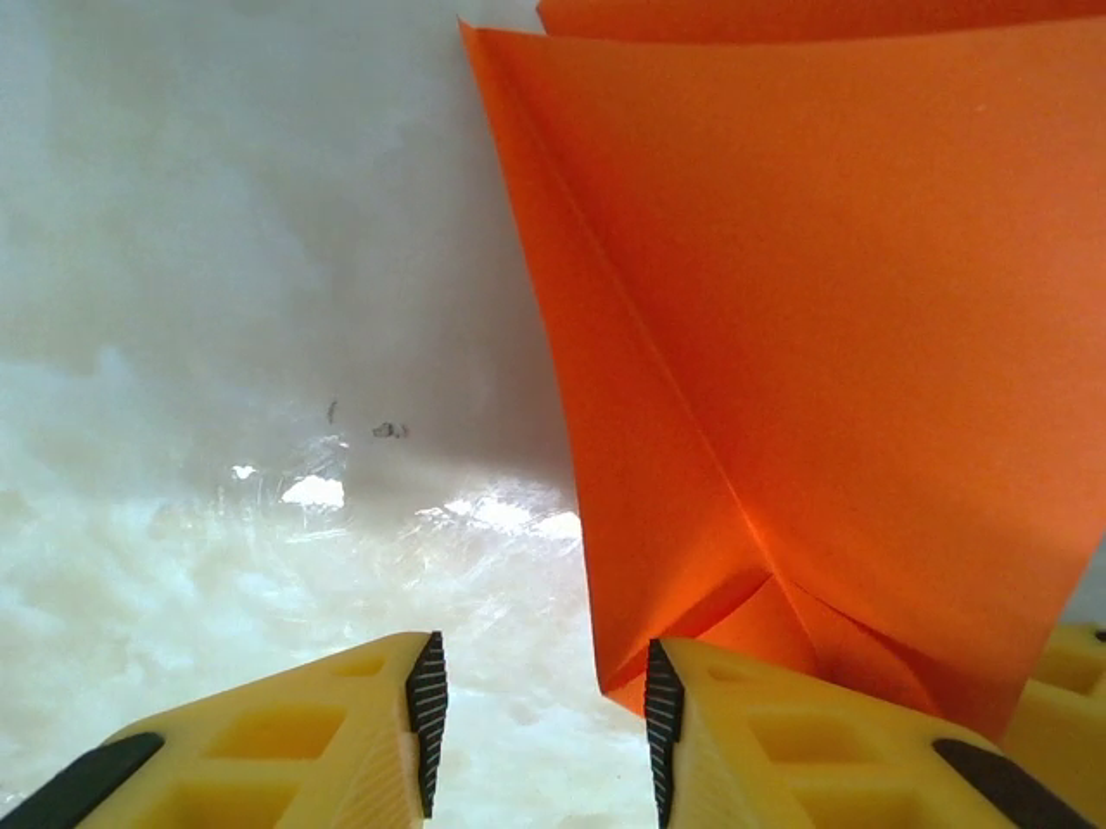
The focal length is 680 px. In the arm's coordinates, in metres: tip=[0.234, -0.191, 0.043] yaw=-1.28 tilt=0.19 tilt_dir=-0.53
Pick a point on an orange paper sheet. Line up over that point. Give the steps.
Orange paper sheet: pixel (816, 234)
Going straight down, the gripper lands at: (521, 551)
Gap right in the image ≈ 0.043 m
Gap up in the image ≈ 0.057 m
Image right, in the arm's axes = (cos(yaw), sin(yaw)) = (cos(-1.28), sin(-1.28)) = (0.287, -0.958)
Image up, in the arm's axes = (-sin(yaw), cos(yaw)) = (0.958, 0.287)
Move = gap right * image right + gap up * image up = 0.043 * (0.287, -0.958) + 0.057 * (0.958, 0.287) = (0.067, -0.025) m
Target = tip + move = (0.234, -0.191) + (0.067, -0.025) = (0.301, -0.216) m
Distance to move = sqrt(0.067^2 + (-0.025)^2) = 0.072 m
Lined up before the move (within 0.02 m)? 0.072 >= 0.02, so no
